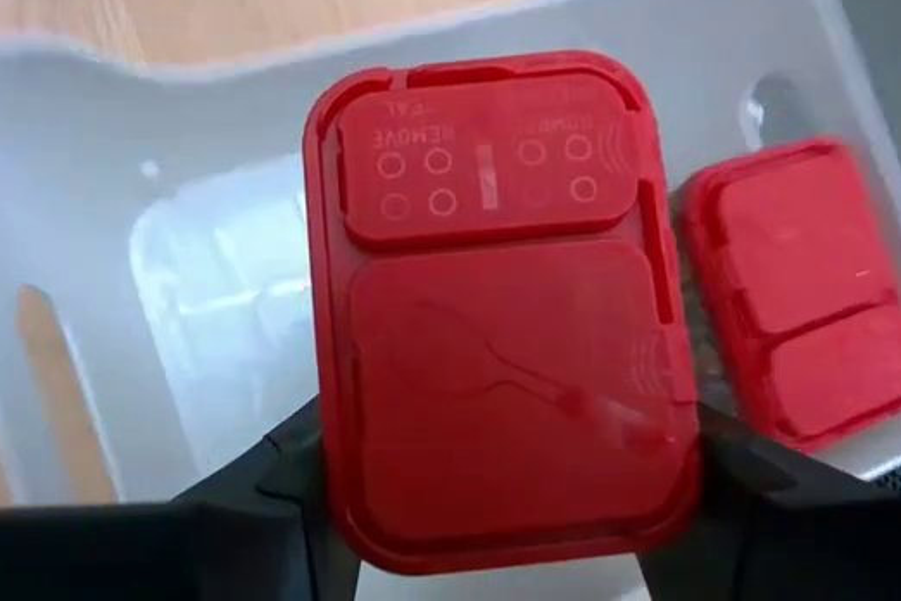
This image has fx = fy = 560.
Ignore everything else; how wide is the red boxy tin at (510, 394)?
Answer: 46 mm
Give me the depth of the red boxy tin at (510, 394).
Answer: 68 mm
